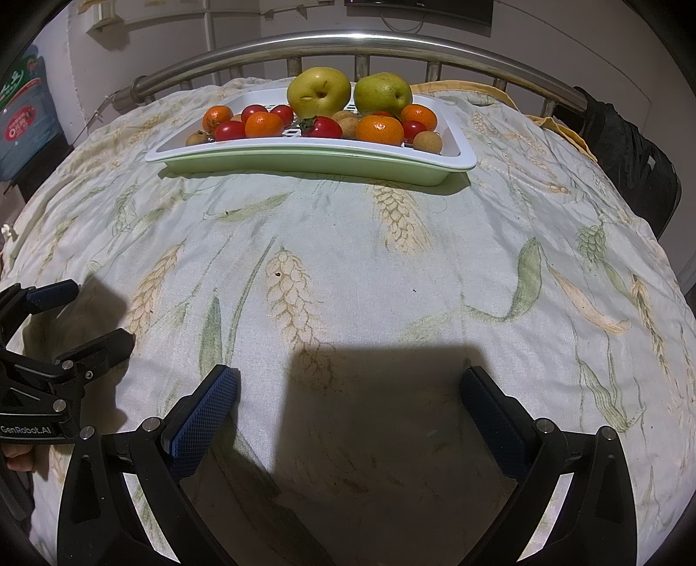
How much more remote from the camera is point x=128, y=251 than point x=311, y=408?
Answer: About 52 mm.
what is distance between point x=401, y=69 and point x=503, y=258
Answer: About 486 mm.
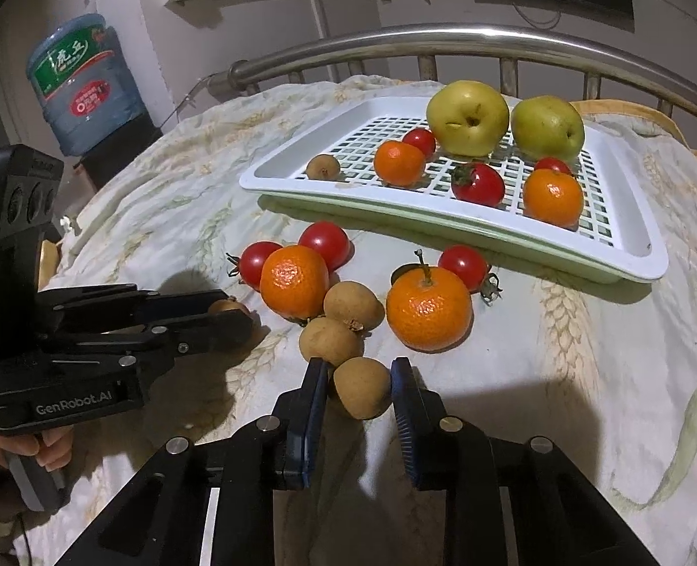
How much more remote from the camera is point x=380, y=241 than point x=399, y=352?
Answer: About 52 mm.
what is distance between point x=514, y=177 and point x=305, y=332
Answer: About 206 mm.
